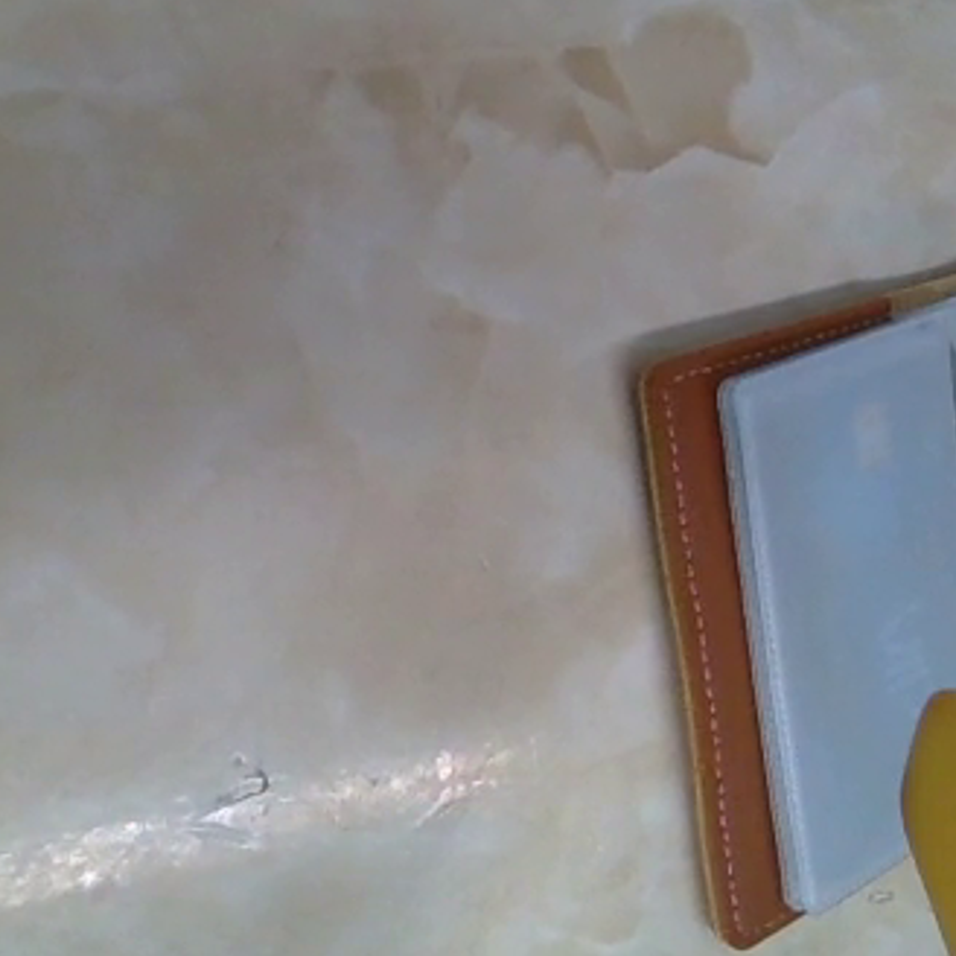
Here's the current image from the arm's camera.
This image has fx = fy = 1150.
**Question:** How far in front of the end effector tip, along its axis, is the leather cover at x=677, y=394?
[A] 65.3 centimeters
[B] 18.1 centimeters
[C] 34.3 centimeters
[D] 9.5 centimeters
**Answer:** D

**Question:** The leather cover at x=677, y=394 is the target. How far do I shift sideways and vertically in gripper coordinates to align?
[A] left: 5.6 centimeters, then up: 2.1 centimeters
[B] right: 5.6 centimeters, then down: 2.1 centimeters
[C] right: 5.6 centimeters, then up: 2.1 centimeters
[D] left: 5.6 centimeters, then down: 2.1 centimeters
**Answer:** B

